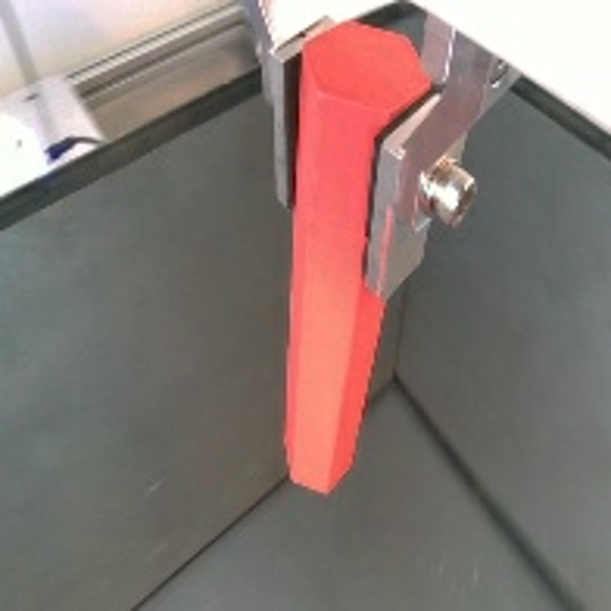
Q1. What's the straight distance from pixel x=26, y=356 over to pixel x=113, y=568? Measure in centimetres. Just the number.
A1. 12.2

Q2. From where this photo was taken, how far away is pixel x=319, y=344? Measure in centimetres. Just the number.
A2. 16.4

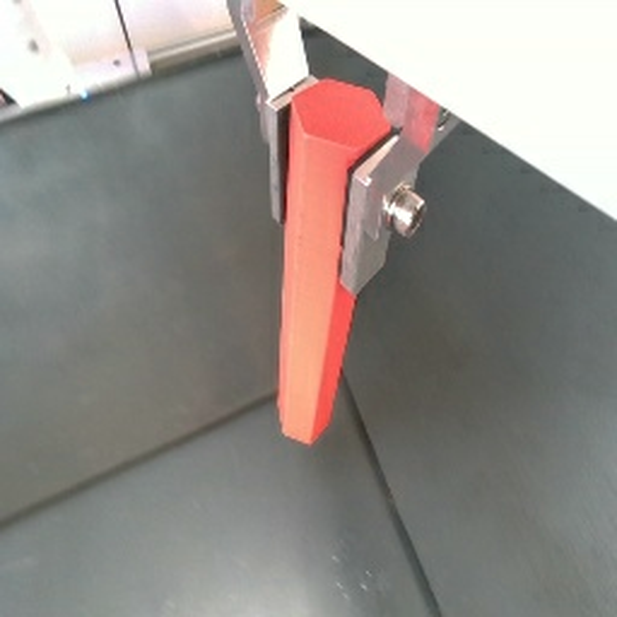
Q3. What's the straight distance from pixel x=562, y=353 over to pixel x=582, y=360? Measure in centimetres. Just the number.
A3. 1.0

Q4. From where this photo was taken, how far away is pixel x=584, y=288? Measure in centimetres. Just the number.
A4. 22.3

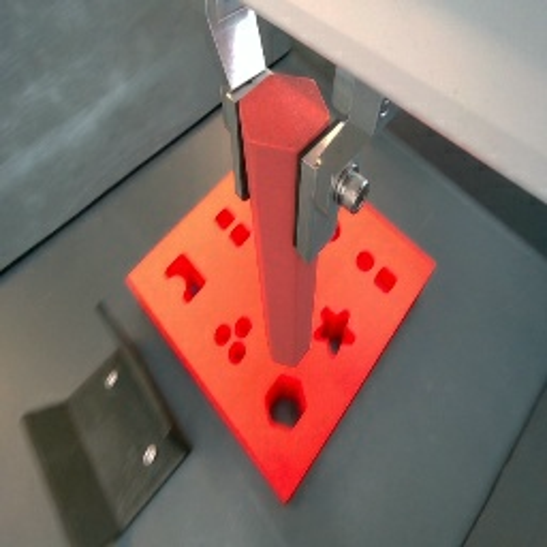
Q5. What's the straight distance from pixel x=283, y=387 over to pixel x=105, y=522? Measure in centimetres. Just the number.
A5. 18.1

Q6. From where this photo was taken, how far away is pixel x=496, y=377? Measure in centimetres. Just the number.
A6. 34.6

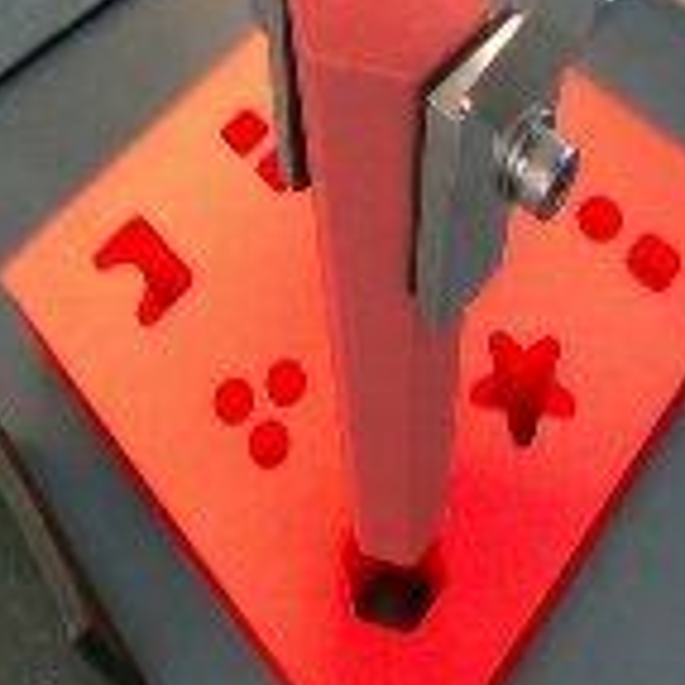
Q7. What's the straight distance from pixel x=79, y=352 over to pixel x=347, y=198? Measure in centimetres. Just the number.
A7. 19.4

Q8. From where this photo was taken, how far away is pixel x=548, y=275? Measure in centimetres. Just the number.
A8. 29.4

